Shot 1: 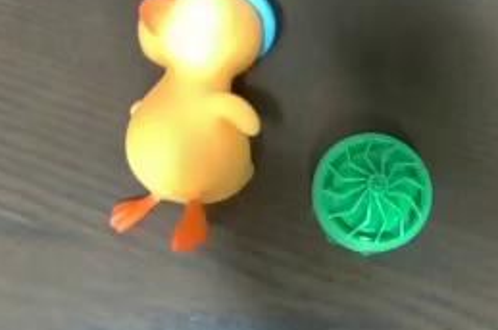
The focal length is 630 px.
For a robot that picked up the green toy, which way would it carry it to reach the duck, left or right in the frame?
left
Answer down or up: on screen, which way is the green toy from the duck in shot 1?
down
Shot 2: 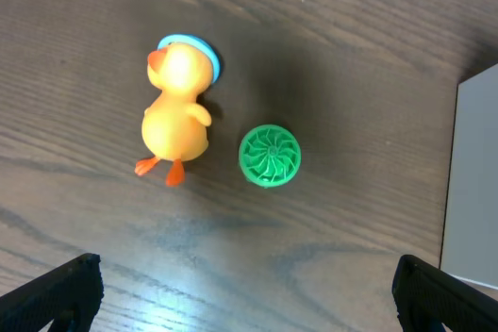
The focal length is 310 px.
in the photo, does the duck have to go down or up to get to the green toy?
down
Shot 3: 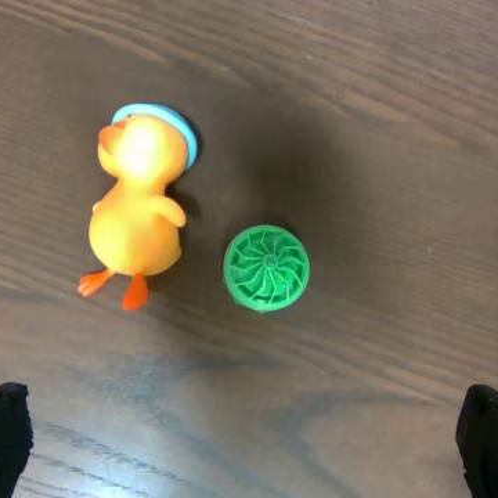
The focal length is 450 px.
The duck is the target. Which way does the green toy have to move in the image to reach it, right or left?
left
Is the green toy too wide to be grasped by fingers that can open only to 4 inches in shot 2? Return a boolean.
False
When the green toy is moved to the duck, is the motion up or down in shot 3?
up
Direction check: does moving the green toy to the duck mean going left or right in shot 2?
left
